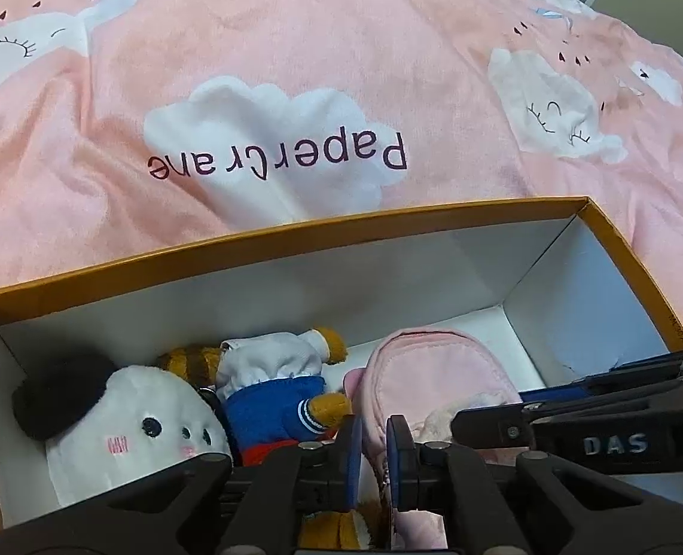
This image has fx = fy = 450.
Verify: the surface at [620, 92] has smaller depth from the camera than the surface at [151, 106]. no
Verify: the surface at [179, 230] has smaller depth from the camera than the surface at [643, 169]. yes
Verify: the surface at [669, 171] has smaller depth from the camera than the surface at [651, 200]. no
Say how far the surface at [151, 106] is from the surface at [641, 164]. 52.4 cm
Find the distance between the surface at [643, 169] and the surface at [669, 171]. 10.4 cm
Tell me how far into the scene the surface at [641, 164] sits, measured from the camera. 44.6 cm
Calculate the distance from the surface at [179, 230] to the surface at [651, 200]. 41.2 cm
